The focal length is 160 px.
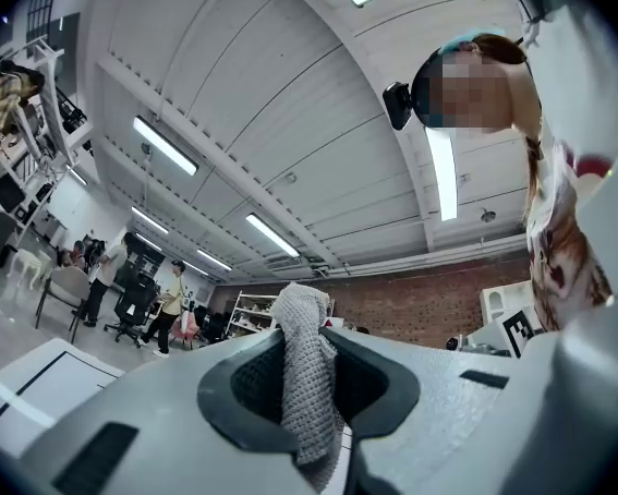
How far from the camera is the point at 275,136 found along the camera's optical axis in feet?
5.677

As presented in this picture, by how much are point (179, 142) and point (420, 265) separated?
14.764 ft

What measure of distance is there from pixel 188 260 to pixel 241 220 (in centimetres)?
336.6

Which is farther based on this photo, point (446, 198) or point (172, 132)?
point (172, 132)

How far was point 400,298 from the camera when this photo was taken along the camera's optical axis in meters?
2.701

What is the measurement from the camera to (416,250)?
2.871 m

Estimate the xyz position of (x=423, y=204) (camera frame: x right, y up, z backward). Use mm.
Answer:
(1466, 551, -1846)

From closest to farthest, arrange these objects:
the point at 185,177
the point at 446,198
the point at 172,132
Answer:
the point at 446,198, the point at 172,132, the point at 185,177

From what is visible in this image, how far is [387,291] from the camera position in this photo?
291.7 centimetres

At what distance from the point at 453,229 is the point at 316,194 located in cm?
231.7

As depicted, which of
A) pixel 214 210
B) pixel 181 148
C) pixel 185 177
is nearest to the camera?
pixel 181 148

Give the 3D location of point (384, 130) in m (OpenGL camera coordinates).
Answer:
(0.788, 1.219, -1.426)

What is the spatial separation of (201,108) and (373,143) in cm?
212.6

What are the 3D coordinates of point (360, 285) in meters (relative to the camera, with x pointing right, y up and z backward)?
(1.080, -0.791, -3.351)

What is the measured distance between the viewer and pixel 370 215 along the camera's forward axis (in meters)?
2.496

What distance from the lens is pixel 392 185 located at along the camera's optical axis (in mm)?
1963

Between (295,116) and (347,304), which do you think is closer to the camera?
(295,116)

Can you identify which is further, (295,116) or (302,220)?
(302,220)

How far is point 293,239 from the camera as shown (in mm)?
3505

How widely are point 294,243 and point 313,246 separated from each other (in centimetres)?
56.3

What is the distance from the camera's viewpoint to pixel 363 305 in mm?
3063

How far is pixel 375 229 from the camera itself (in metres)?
2.685

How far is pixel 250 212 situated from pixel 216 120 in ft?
5.612
